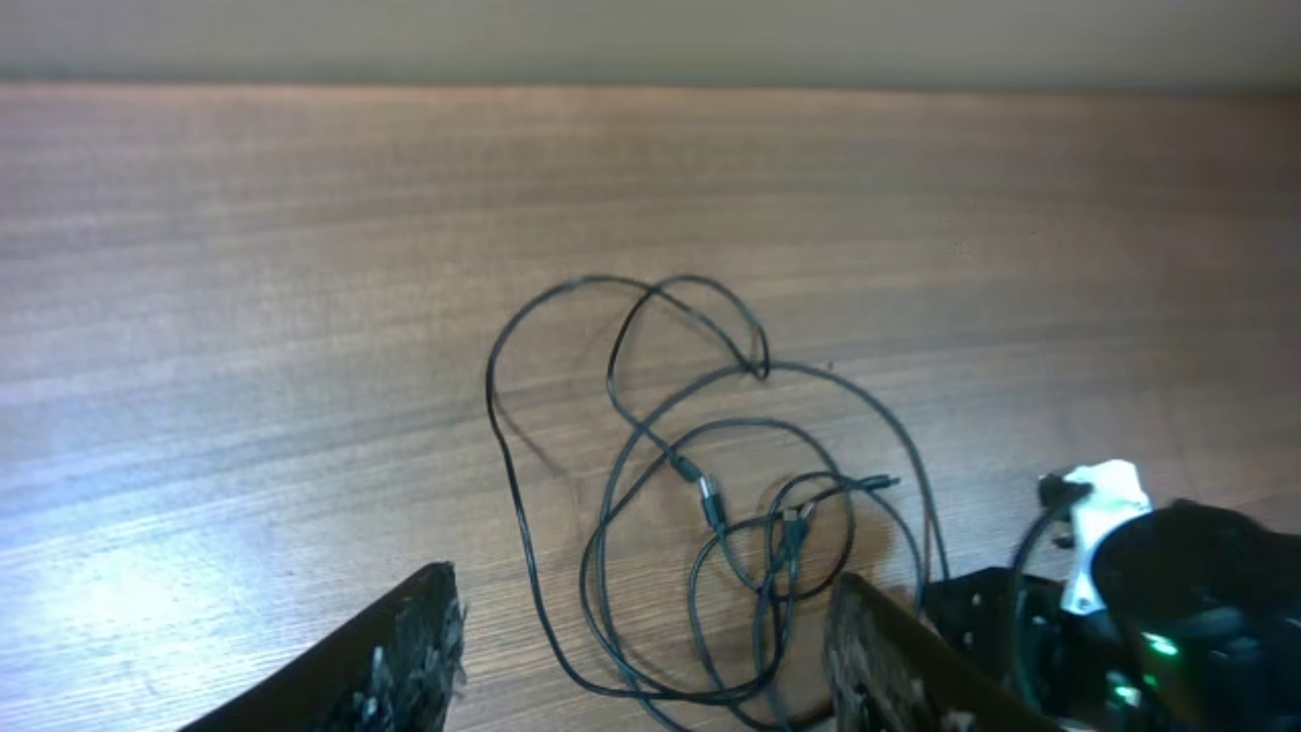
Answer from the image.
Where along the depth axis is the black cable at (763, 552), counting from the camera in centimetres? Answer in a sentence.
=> Judging by eye, the black cable at (763, 552) is 40.8 centimeters from the camera.
